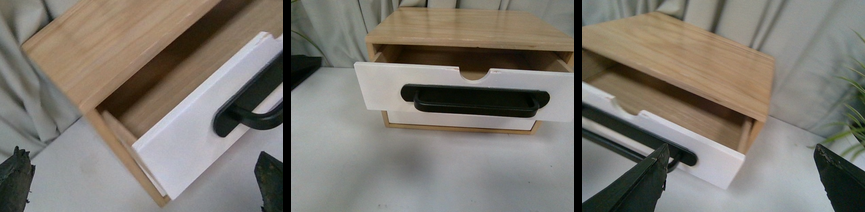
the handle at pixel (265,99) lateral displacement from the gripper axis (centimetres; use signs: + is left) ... -12
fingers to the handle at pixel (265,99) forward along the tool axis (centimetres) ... 13
